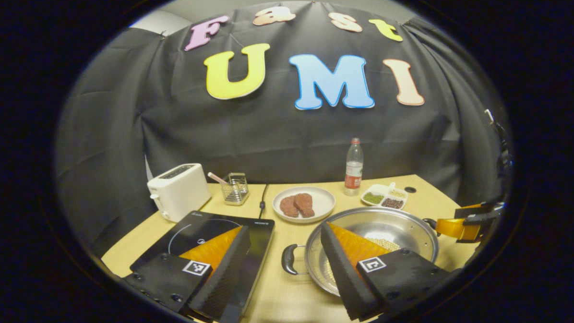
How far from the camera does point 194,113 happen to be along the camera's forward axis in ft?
2.048

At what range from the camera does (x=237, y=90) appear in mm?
596

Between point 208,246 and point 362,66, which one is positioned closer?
point 208,246

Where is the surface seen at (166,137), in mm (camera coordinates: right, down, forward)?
(-672, -150, 655)

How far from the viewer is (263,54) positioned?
0.543 m

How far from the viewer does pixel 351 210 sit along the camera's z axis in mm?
348

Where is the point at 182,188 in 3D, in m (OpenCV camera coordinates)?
(-0.354, 0.106, 0.424)

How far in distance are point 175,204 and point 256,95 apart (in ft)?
1.911

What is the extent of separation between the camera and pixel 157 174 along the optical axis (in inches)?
28.35

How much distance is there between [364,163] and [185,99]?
96.2 cm

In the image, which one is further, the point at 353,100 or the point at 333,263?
the point at 353,100

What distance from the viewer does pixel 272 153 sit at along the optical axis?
2.233 ft

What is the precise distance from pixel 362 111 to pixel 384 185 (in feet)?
1.273

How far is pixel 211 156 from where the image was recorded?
686 mm

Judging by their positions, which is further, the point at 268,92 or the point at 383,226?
the point at 268,92

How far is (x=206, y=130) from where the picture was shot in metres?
0.649

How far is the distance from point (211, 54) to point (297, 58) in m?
0.447

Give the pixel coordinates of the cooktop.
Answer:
(203, 240)
